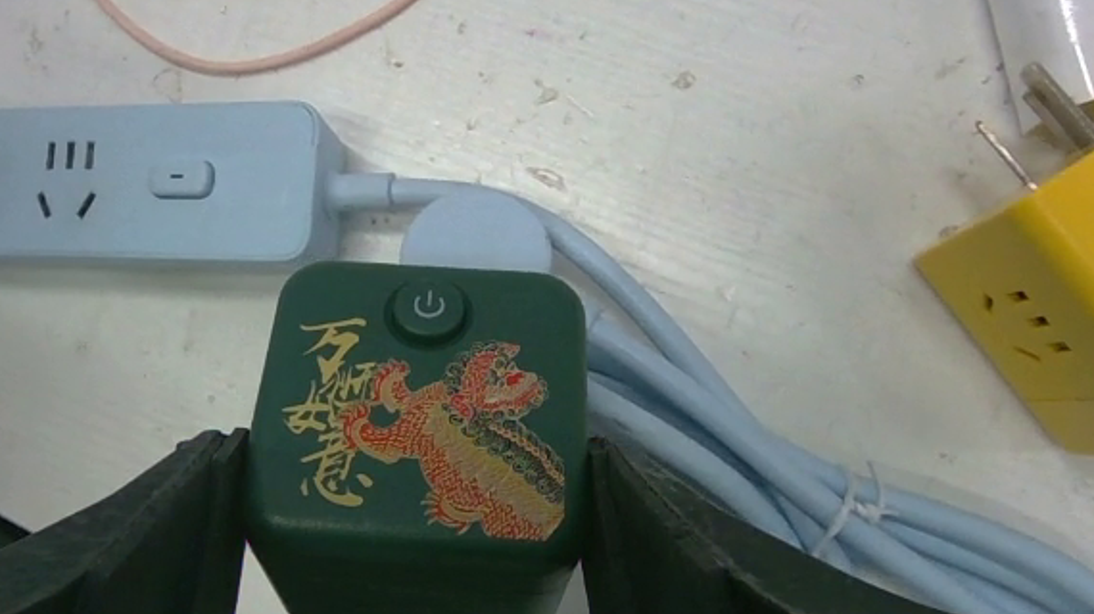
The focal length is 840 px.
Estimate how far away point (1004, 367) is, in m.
0.193
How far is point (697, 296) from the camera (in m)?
0.219
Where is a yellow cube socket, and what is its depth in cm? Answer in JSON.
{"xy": [1089, 283], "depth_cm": 14.9}
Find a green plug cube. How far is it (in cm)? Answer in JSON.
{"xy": [415, 484], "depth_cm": 12.9}
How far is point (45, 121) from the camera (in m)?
0.236
